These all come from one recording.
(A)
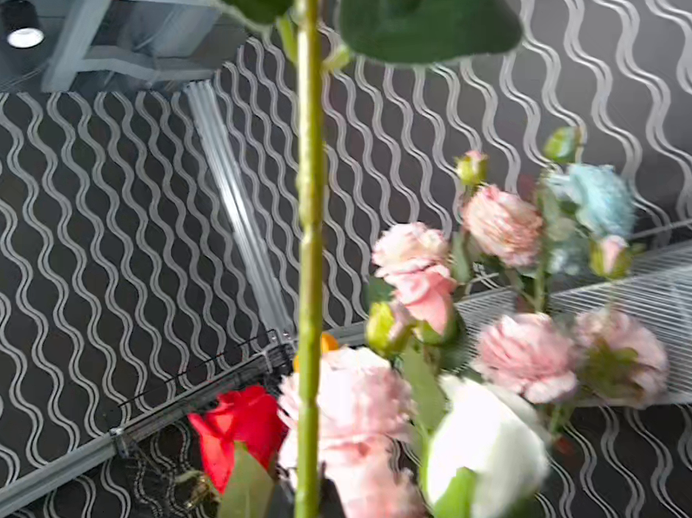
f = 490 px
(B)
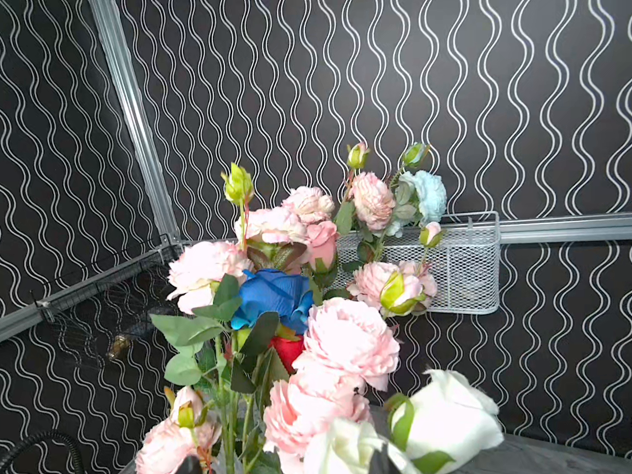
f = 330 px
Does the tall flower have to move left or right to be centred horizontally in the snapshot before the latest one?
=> Left.
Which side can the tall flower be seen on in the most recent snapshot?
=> Left.
